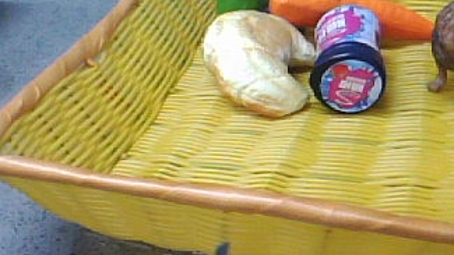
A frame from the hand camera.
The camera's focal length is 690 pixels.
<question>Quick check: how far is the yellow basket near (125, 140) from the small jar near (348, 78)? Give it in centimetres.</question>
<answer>Somewhere around 15.2 cm.</answer>
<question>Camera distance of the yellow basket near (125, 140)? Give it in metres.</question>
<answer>Somewhere near 0.443 m.</answer>
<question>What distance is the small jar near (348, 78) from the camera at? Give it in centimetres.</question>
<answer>About 45.2 cm from the camera.</answer>
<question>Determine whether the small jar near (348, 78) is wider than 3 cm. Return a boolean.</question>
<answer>true</answer>
